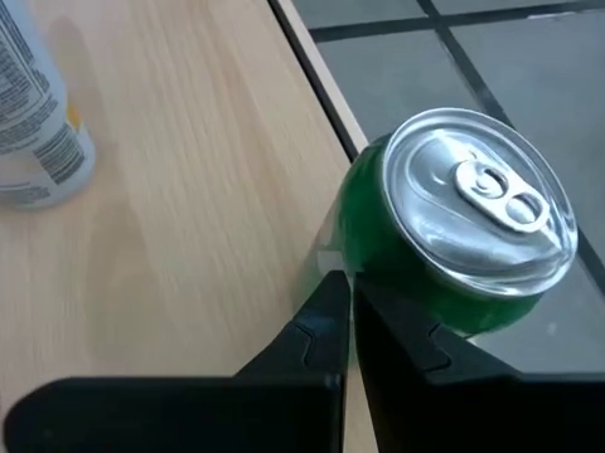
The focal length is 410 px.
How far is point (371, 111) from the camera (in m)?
1.393
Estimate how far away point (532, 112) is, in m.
1.543
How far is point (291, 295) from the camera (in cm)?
20.8
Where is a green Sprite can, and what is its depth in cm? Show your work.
Position in the image: (450, 222)
Edges: (341, 188), (574, 252)
Span in the image = √((574 - 341)² + (252 - 188)²) = 242 px
Actual span ≈ 6.6 cm
Distance from the camera = focal length · actual span / span in the image = 410 · 6.6 / 242 = 11.2 cm
